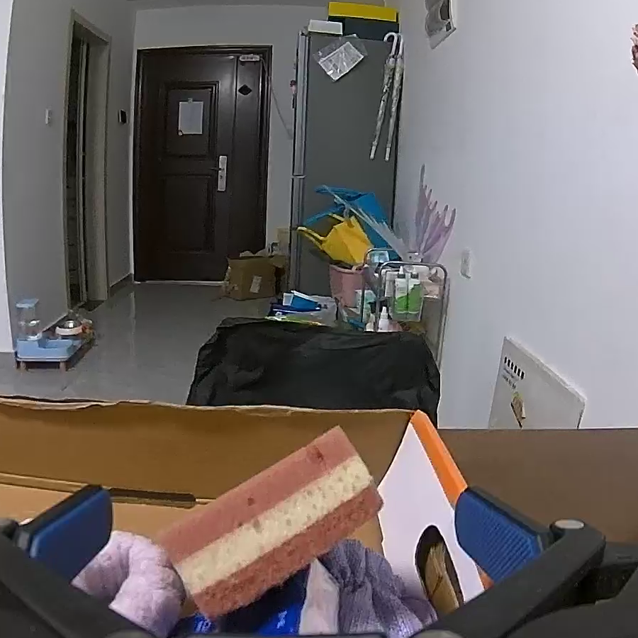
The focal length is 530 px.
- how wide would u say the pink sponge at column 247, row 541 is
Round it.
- My estimate is 0.03 m.
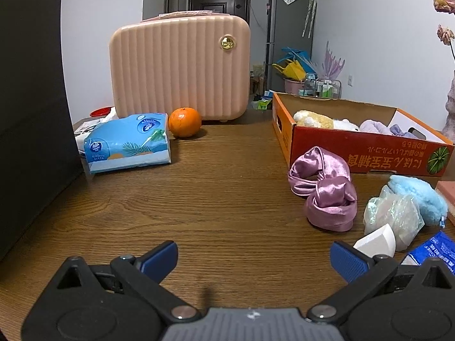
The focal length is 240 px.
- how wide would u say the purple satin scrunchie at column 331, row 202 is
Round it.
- My estimate is 0.05 m.
